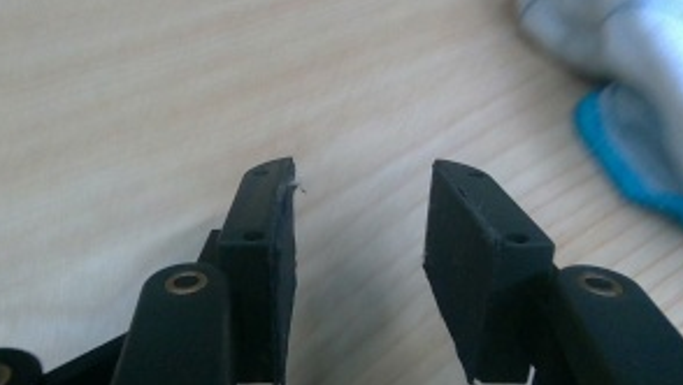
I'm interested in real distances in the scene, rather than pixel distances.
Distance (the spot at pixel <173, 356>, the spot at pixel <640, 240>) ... 12.7 cm
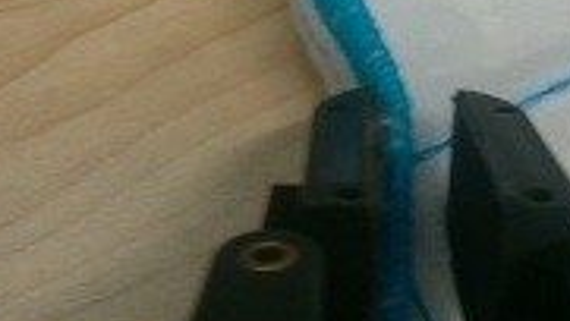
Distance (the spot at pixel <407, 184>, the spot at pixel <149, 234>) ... 4.0 cm
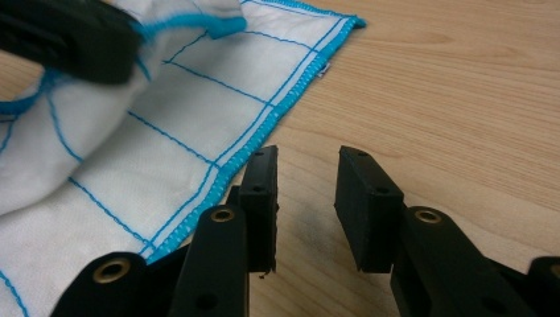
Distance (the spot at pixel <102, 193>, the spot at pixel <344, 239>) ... 11.7 cm
